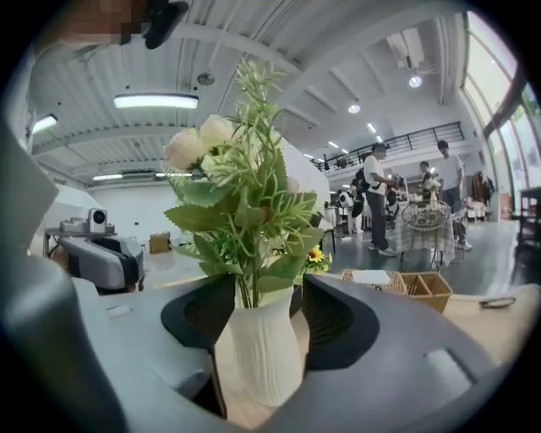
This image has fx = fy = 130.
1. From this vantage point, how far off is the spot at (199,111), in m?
1.747 metres.
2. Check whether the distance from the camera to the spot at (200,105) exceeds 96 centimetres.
yes
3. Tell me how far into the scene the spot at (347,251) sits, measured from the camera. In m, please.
Looks like 1.951 metres.
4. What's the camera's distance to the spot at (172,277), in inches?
Estimated at 77.9 inches.
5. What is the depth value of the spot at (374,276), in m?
It's about 0.278 metres away.
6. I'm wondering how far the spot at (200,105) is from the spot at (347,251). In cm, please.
I'd say 352.6 centimetres.
